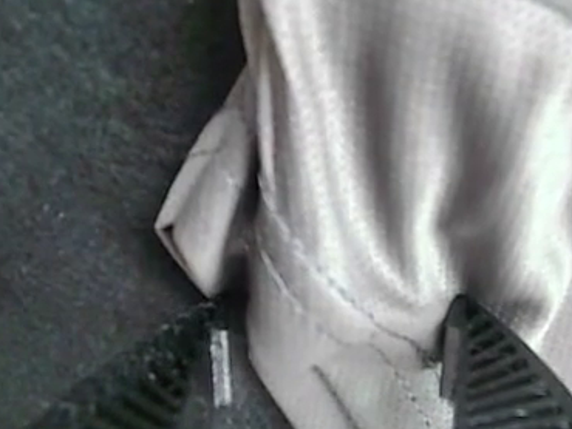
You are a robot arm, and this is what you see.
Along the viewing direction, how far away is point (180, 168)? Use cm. 10.7 cm
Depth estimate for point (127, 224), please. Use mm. 112 mm
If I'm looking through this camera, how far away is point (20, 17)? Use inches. 3.8 in
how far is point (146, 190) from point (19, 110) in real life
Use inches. 0.9 in
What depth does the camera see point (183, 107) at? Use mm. 103 mm
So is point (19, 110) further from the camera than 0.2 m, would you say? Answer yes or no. no
